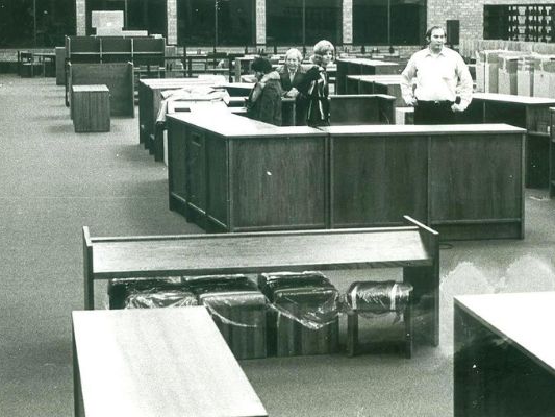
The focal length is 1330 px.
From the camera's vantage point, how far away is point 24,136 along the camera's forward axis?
1917cm

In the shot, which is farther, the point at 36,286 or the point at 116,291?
the point at 36,286

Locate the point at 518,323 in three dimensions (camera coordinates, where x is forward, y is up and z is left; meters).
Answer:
(4.68, -0.40, -0.84)

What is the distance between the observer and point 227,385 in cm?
392

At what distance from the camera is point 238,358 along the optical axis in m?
6.78

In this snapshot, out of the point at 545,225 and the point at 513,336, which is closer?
the point at 513,336

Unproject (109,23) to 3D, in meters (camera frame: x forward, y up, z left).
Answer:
(30.28, 4.22, 3.83)

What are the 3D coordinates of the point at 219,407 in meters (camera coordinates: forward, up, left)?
(3.69, -0.55, 0.16)

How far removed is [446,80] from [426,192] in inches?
71.4

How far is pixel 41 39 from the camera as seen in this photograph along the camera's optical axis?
35274mm

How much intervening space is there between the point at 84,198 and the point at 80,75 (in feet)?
32.7

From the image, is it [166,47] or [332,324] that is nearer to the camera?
[332,324]

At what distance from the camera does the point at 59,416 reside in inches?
230

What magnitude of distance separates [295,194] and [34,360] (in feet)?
11.2

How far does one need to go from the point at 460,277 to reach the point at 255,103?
385 cm

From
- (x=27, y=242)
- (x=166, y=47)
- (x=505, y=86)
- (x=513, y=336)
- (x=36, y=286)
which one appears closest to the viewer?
(x=513, y=336)

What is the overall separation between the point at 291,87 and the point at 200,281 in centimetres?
591

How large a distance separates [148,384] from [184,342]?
0.49 meters

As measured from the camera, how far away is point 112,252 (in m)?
6.88

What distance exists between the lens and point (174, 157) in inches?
467

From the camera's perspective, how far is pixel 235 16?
3523 centimetres

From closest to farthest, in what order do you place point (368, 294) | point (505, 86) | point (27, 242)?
1. point (368, 294)
2. point (27, 242)
3. point (505, 86)

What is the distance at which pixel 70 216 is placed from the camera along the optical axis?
11572mm
